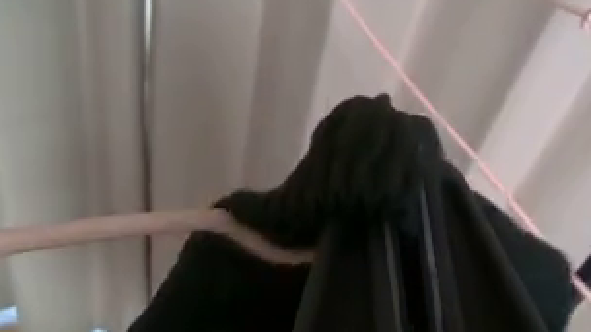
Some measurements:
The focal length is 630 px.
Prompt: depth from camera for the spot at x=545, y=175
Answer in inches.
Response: About 32.6 inches.

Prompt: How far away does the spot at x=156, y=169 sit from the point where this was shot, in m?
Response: About 0.846 meters.

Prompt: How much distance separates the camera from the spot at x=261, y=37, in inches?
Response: About 30.2 inches.

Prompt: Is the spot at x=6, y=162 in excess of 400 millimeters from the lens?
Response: Yes.

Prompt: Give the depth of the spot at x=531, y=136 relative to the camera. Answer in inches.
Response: About 30.4 inches.

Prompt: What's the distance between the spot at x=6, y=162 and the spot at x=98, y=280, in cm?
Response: About 32.8 centimeters.

